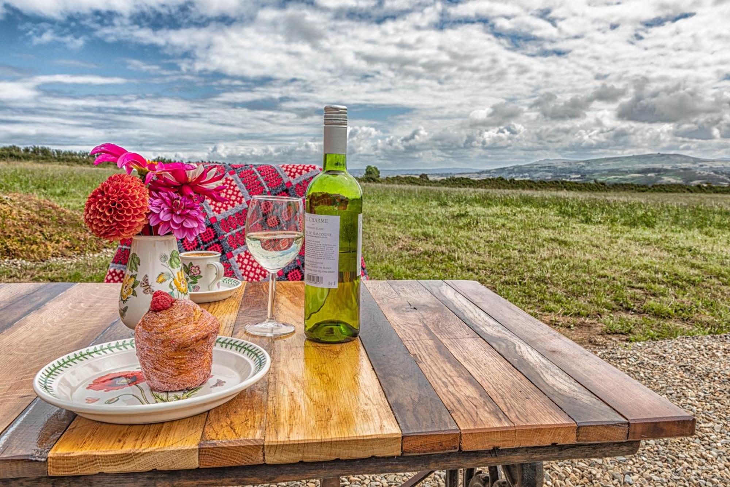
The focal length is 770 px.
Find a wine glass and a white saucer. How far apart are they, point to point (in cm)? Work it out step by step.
Wine glass: pixel (274, 248), depth: about 94.9 cm
White saucer: pixel (129, 391), depth: about 82.1 cm
Difference in the image plane: about 20.6 cm
Depth difference = 94.9 - 82.1 = 12.8 cm
Straight-line distance = sqrt(difference in the image plane^2 + depth difference^2) = sqrt(20.6^2 + 12.8^2) = 24.3 cm
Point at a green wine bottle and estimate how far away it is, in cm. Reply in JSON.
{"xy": [333, 241], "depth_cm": 91.4}
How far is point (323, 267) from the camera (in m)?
0.920
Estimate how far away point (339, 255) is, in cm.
92.3
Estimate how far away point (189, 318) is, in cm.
79.6
